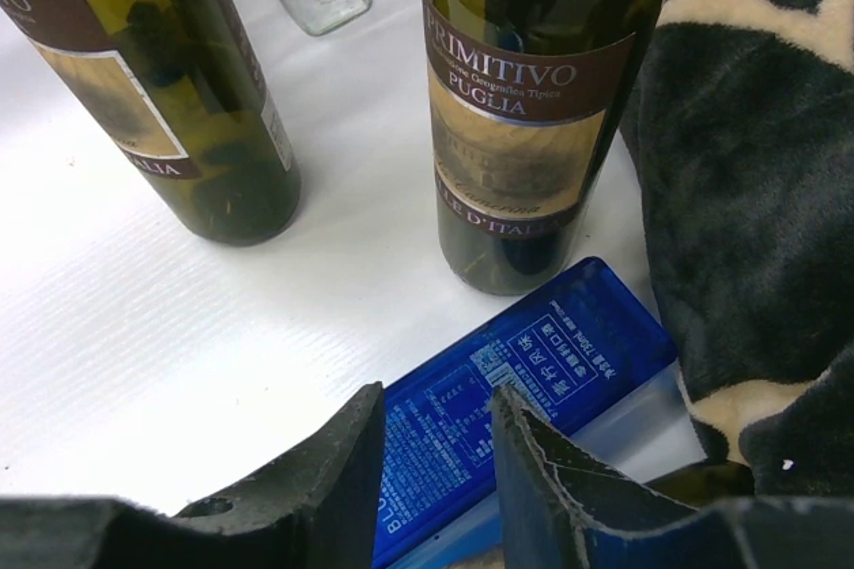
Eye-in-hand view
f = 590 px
Q: Does the wine bottle at column 151, row 57 come before or after the image centre in a right-to-left scan?
A: after
Q: Which side of the label at column 520, row 105 is the midpoint between the label at column 520, row 105 and the wine bottle at column 151, row 57, right or left?
A: left
